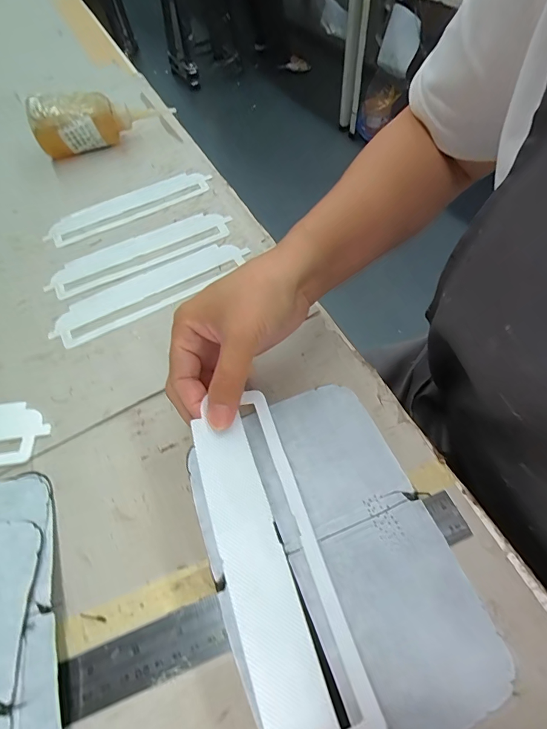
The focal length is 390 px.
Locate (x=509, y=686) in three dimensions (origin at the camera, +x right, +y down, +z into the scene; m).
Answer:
(0.118, 0.161, 0.197)

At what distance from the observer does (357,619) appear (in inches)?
8.61

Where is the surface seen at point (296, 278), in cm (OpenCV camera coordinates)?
(1.4, -5.4, 24.5)

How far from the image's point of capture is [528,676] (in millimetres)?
197

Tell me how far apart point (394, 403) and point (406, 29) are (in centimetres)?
153.9

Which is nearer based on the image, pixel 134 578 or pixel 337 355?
pixel 134 578

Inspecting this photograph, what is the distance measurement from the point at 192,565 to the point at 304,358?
0.165 m

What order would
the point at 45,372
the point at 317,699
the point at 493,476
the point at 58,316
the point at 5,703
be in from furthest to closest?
the point at 58,316 > the point at 45,372 > the point at 493,476 > the point at 5,703 > the point at 317,699

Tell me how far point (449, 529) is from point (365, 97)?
1.852 m

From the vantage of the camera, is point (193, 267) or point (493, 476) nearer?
point (493, 476)

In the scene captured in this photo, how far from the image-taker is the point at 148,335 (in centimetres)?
33.6

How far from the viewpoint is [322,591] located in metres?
0.225

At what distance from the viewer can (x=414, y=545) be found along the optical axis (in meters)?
0.235

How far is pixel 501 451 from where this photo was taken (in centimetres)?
25.3

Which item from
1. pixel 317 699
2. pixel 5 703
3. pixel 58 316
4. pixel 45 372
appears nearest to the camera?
pixel 317 699

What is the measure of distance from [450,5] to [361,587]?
161.5 centimetres

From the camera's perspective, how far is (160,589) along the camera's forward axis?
237 millimetres

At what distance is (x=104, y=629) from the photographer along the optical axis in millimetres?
228

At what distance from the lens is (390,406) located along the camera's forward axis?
0.283 m

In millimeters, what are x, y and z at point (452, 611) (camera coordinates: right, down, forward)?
(99, 136, 217)

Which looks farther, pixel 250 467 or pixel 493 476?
pixel 493 476

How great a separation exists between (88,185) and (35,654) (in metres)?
0.488

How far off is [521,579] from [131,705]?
22.2 cm
